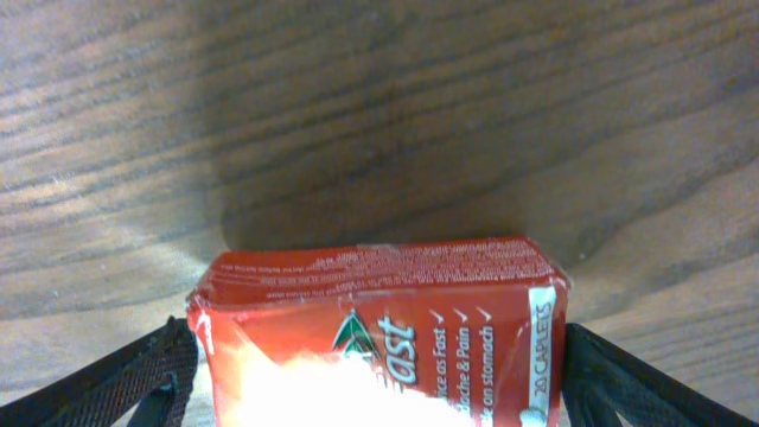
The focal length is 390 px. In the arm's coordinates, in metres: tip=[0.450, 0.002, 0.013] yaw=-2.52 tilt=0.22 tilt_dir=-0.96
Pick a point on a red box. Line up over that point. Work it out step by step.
Red box: at (380, 307)
Where the gripper would land: (375, 353)
Gap right in the image ≈ 0.001 m
Gap up in the image ≈ 0.018 m
Image right, in the arm's axes = (cos(yaw), sin(yaw)) = (cos(-2.52), sin(-2.52)) = (-0.813, -0.582)
Image up, in the arm's axes = (-sin(yaw), cos(yaw)) = (0.582, -0.813)
Move = gap right × image right + gap up × image up = 0.001 × (-0.813, -0.582) + 0.018 × (0.582, -0.813) = (0.010, -0.015) m
Target = tip + move = (0.450, 0.002) + (0.010, -0.015) = (0.460, -0.013) m
Distance to move = √(0.010² + (-0.015)²) = 0.018 m
Already lined up (within 0.02 m)? 0.018 < 0.02, so yes
